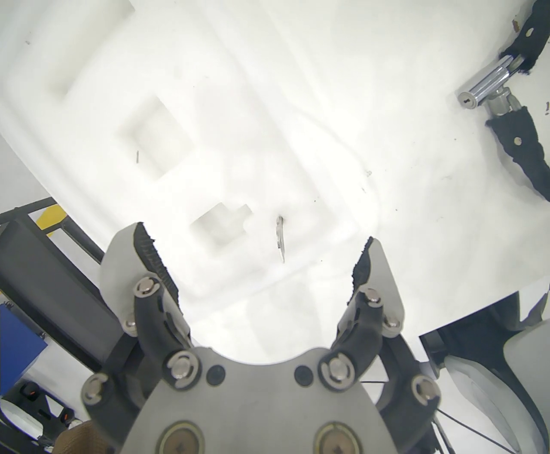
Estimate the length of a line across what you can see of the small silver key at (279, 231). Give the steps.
Real span ≈ 3.3 cm
Edges: (279, 215), (280, 253)
Span in the image = sqrt((280 - 279)^2 + (253 - 215)^2) = 38 px
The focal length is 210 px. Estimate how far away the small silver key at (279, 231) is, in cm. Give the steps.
Depth = focal length * real span / span in the image = 210 * 3.3 / 38 = 18.2 cm
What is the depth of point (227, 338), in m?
0.288
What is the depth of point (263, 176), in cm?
15.5
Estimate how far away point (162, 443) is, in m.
0.044
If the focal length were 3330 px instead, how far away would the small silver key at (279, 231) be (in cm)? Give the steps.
Depth = focal length * real span / span in the image = 3330 * 3.3 / 38 = 289.2 cm
